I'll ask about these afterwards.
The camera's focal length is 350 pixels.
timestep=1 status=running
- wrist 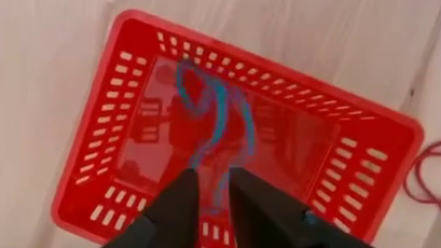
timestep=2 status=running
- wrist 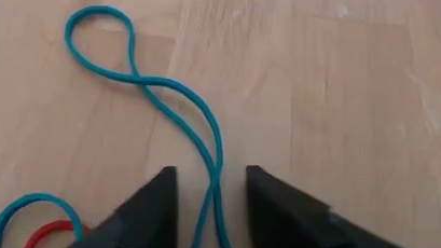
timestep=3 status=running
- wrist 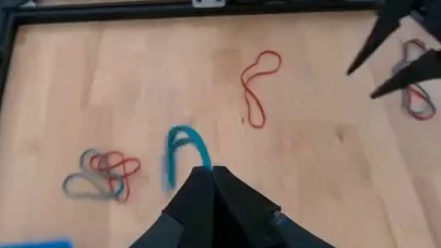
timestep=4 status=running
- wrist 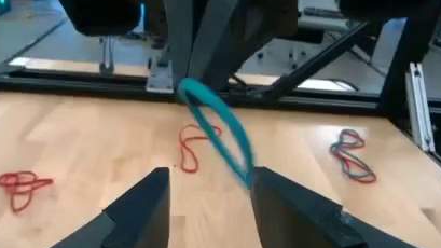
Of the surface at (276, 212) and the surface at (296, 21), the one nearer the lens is the surface at (276, 212).
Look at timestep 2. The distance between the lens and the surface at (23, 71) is 5 inches.
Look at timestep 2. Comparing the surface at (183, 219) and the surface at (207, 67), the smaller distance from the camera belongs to the surface at (183, 219).
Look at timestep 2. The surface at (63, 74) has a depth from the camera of 5 inches.
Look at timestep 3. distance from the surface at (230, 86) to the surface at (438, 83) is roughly 12 inches
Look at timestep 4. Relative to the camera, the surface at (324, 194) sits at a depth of 17 inches.
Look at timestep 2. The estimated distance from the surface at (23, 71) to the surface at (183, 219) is 3 inches.
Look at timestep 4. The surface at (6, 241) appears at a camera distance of 12 inches.
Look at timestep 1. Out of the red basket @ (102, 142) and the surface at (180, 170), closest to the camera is the red basket @ (102, 142).
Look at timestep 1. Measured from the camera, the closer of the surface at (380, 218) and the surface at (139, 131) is the surface at (380, 218).
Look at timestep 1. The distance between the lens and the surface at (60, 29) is 8 inches.
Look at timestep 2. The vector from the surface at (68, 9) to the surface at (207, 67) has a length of 2 inches.
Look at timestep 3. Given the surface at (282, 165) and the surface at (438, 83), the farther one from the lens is the surface at (438, 83).
